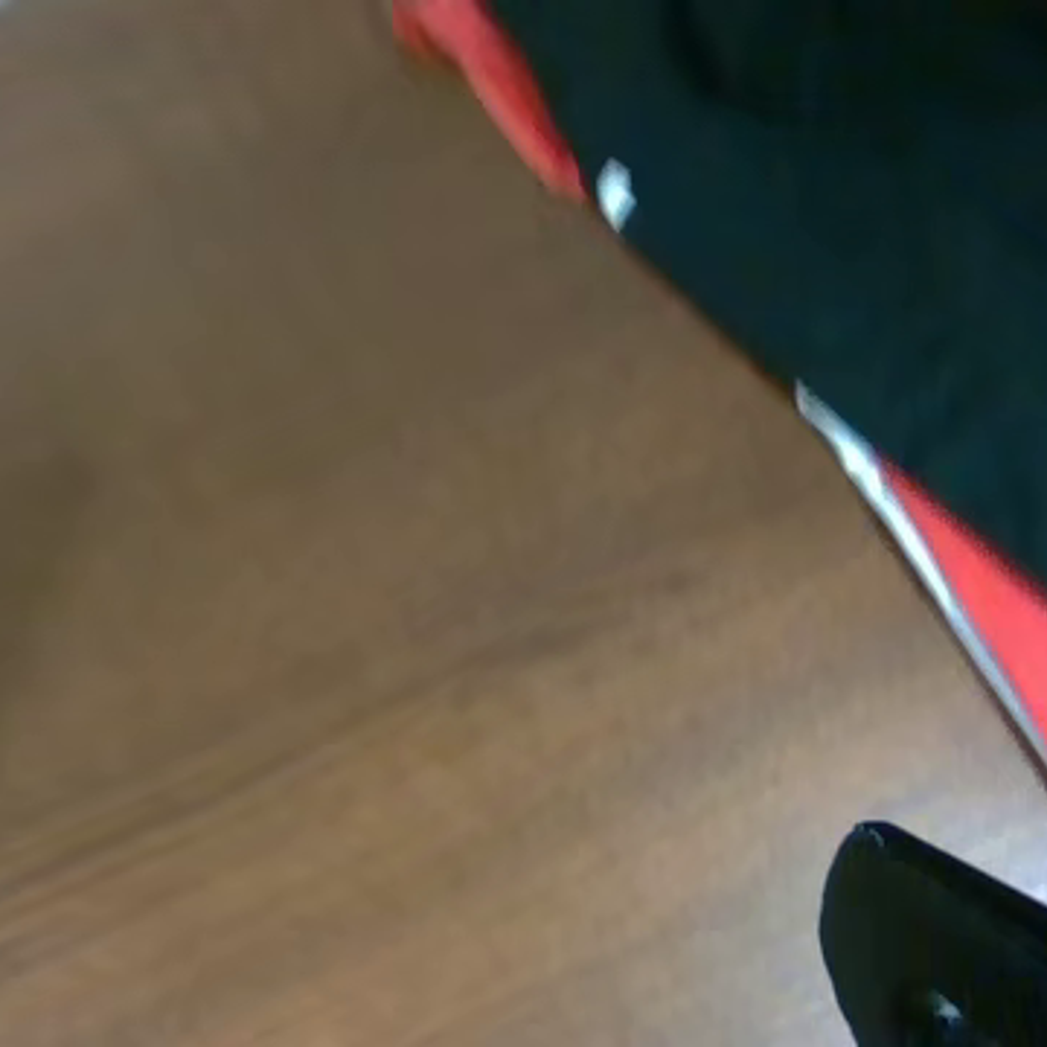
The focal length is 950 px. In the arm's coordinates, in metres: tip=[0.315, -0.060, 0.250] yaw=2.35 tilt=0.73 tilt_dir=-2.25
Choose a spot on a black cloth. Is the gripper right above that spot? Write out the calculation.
Black cloth: at (932, 216)
Going straight down, the gripper lands at: (461, 823)
Gap right in the image: about 0.194 m
Gap up in the image: about 0.233 m
Image right, in the arm's axes = (cos(yaw), sin(yaw)) = (cos(2.35), sin(2.35)) = (-0.703, 0.711)
Image up, in the arm's axes = (-sin(yaw), cos(yaw)) = (-0.711, -0.703)
Move = gap right * image right + gap up * image up = 0.194 * (-0.703, 0.711) + 0.233 * (-0.711, -0.703) = (-0.302, -0.026) m
New position = tip + move = (0.315, -0.060) + (-0.302, -0.026) = (0.013, -0.086) m
Distance to move = sqrt((-0.302)^2 + (-0.026)^2) = 0.303 m
Lined up (within 0.02 m)? 0.303 >= 0.02, so no
